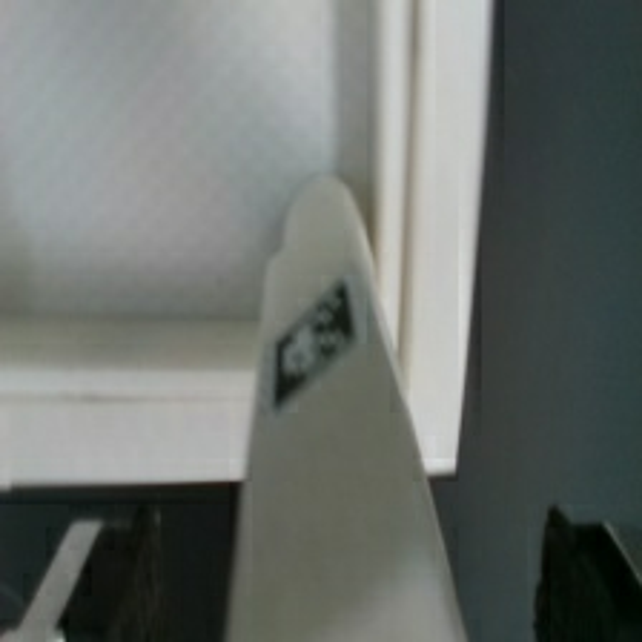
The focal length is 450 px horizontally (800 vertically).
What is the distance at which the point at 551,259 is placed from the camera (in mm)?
193

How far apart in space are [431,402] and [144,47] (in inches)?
5.13

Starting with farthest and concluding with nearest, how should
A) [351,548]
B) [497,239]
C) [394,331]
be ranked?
[497,239] → [394,331] → [351,548]

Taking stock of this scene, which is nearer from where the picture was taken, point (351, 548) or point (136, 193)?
point (351, 548)

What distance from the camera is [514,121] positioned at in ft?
0.59

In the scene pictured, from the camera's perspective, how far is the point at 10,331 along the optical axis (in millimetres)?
186

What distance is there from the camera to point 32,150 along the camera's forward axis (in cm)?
17.2

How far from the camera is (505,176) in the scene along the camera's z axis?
18.4cm

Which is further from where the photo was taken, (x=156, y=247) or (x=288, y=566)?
(x=156, y=247)

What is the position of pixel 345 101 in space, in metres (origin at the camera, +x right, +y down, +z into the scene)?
(0.008, -0.046, 0.174)

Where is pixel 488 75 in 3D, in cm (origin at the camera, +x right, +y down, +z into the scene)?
(6.3, -5.2, 17.5)

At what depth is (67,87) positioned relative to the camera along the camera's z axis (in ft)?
0.55

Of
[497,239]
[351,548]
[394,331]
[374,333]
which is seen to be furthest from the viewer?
[497,239]

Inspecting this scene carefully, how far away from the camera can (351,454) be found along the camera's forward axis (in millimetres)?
92

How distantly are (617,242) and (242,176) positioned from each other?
6.23 inches

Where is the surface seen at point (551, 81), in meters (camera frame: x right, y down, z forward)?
(0.088, -0.051, 0.177)

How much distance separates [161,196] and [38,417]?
6.4cm

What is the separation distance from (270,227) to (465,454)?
109 mm

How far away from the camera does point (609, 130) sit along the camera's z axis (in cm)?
18.2

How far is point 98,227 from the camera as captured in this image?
180mm

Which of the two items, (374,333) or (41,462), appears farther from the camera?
(41,462)

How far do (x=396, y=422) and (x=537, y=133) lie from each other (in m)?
0.12

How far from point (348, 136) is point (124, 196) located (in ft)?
0.29
